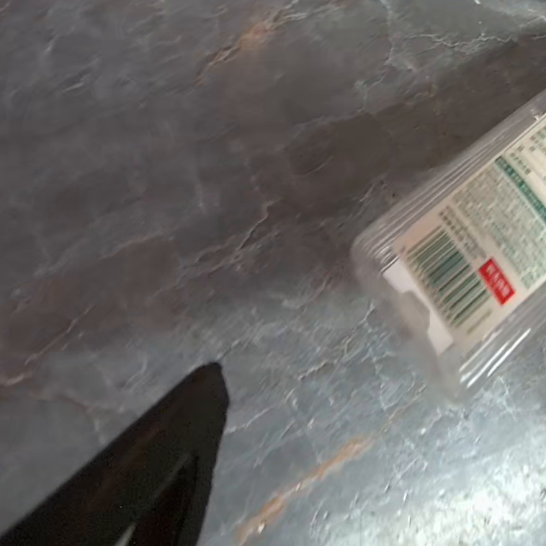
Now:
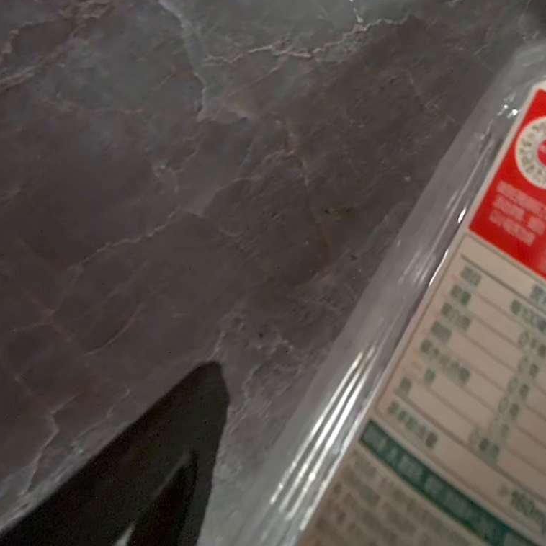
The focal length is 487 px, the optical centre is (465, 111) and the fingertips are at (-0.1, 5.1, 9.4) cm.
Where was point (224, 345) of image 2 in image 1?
[371, 195]
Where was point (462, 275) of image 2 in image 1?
out of view
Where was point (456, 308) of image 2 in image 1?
out of view
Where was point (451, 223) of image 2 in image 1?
out of view
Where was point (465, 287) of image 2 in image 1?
out of view
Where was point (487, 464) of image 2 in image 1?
out of view
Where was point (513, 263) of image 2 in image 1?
out of view
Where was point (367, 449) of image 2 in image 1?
[497, 165]
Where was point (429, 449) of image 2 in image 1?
[526, 174]
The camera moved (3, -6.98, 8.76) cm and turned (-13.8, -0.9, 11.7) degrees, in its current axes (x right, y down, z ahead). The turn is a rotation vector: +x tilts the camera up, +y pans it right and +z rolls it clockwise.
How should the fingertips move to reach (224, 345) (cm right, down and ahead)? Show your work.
Match in image 1: (371, 195)
Lens distortion: small
Without the rotation = (371, 195) rotated by (13.8, 0.9, -11.7) degrees = (387, 94)
Parallax in y = 94 - 345 = -251 px
Pixels from centre = 94 - 111 = -17 px
Depth = (focal length × move down - pixels from centre × move ahead) / parallax = (487 × (-6.98) - (-17) × 8.76) / (-251) = (-3399.26 - (-148.92)) / (-251) = -3250.34 / (-251) = 12.9 cm
Right of the camera ≈ -6.4 cm
Down from the camera ≈ 5.8 cm
From the fingertips = (right, down, depth) - fingertips = (-6.4, 5.8, 12.9) - (-0.1, 5.1, 9.4) = (-6.3, 0.7, 3.5) cm
Would the fingertips close on that exact spot? no
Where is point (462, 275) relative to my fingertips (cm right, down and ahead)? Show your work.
Match in image 1: out of view, so can't triangulate
Depth by eye ≈ 8.3 cm
Right of the camera ≈ 0.0 cm
Down from the camera ≈ 2.6 cm
From the fingertips = (right, down, depth) - fingertips = (0.0, 2.6, 8.3) - (-0.1, 5.1, 9.4) = (0.1, -2.5, -1.1) cm
Would the fingertips close on that exact spot? no
